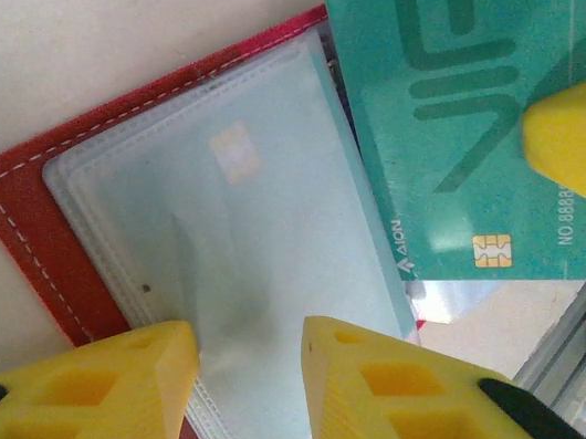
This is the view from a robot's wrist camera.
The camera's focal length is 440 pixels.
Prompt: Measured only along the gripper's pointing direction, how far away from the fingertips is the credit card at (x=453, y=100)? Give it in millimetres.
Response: 20 millimetres

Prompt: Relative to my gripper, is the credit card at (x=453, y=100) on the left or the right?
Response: Right

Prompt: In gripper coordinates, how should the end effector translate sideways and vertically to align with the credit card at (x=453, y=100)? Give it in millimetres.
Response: Right by 45 millimetres, up by 47 millimetres

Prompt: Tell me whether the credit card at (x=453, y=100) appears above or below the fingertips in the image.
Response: Above

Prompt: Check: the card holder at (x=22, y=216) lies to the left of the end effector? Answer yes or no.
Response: Yes

